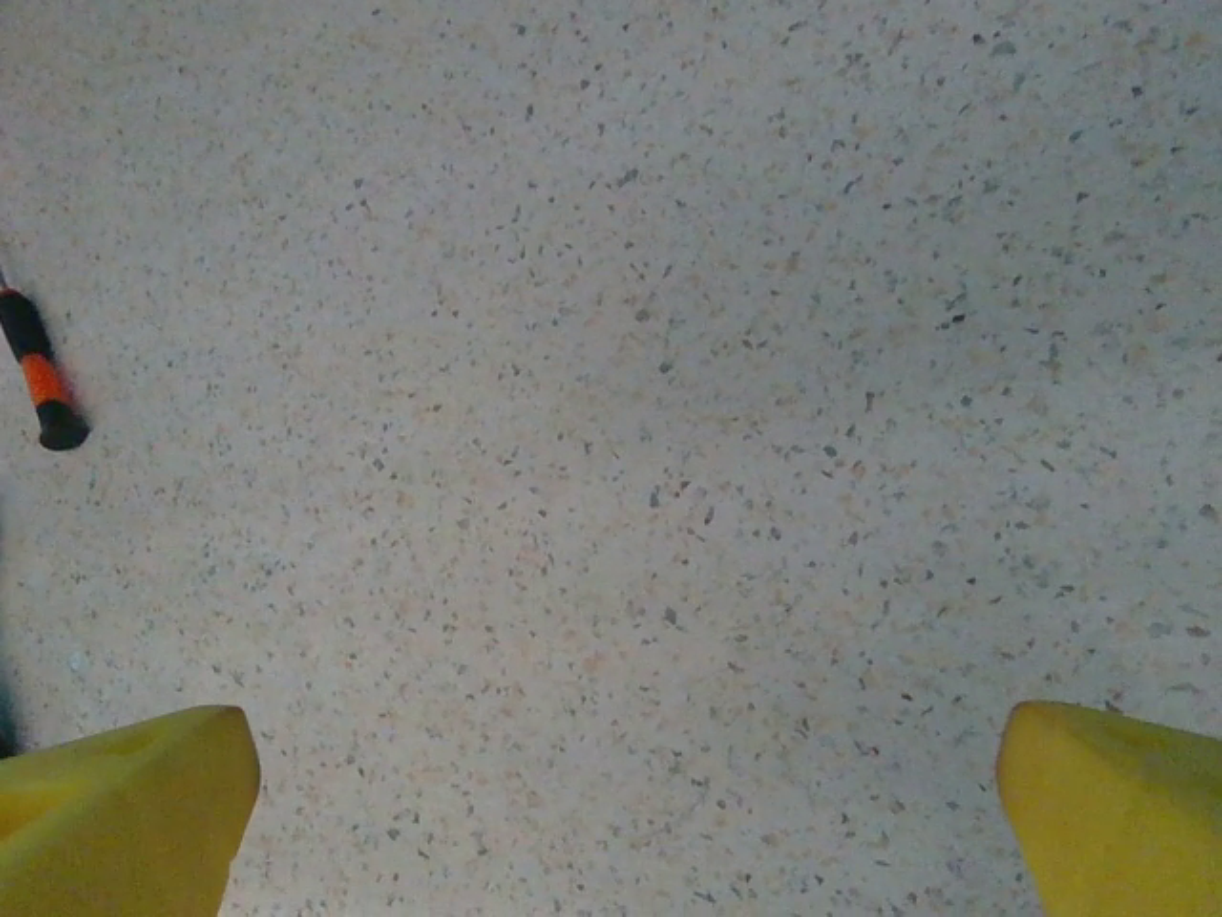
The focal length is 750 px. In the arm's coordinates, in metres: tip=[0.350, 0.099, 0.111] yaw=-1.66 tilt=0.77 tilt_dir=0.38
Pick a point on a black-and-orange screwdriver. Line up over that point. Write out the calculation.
Black-and-orange screwdriver: pixel (65, 428)
Where the gripper would land: (789, 684)
Error right in the image ≈ -0.291 m
Error up in the image ≈ 0.094 m
Image right, in the arm's axes = (cos(yaw), sin(yaw)) = (cos(-1.66), sin(-1.66)) = (-0.089, -0.996)
Image up, in the arm's axes = (-sin(yaw), cos(yaw)) = (0.996, -0.089)
Move = error right × image right + error up × image up = -0.291 × (-0.089, -0.996) + 0.094 × (0.996, -0.089) = (0.120, 0.281) m
New position = tip + move = (0.350, 0.099) + (0.120, 0.281) = (0.470, 0.380) m
Length of the move = √(0.120² + 0.281²) = 0.306 m
Lined up before the move (within 0.02 m)? 0.306 ≥ 0.02, so no
